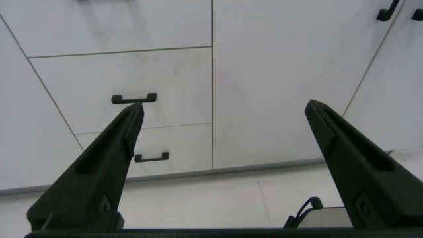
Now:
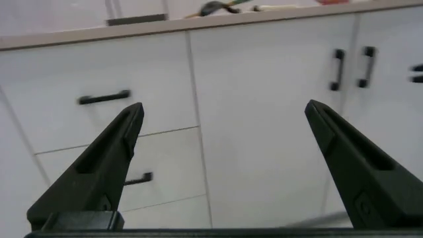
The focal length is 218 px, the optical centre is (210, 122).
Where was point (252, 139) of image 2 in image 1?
[270, 69]
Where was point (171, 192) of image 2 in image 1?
[176, 117]
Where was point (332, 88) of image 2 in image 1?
[378, 18]
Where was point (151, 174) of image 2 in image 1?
[155, 94]
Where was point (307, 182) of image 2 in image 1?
hidden
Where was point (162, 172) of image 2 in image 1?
[168, 95]
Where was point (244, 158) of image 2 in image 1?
[258, 90]
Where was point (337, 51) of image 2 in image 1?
out of view
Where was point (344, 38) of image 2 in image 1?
out of view
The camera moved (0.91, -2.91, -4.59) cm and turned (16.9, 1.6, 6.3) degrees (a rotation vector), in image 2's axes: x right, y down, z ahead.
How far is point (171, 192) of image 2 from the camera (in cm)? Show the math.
Same point in image 1: (176, 117)
Lens distortion: small
Without the rotation = (176, 117) rotated by (-16.9, -1.6, -6.3) degrees = (171, 187)
Shift in y = 187 - 192 = -5 px, too small to triangulate
Estimated depth ≈ 59.9 cm
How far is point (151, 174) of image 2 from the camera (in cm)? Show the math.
Same point in image 1: (155, 94)
Lens distortion: small
Without the rotation = (155, 94) rotated by (-16.9, -1.6, -6.3) degrees = (149, 165)
Shift in y = 165 - 174 = -9 px, too small to triangulate
Estimated depth ≈ 55.2 cm
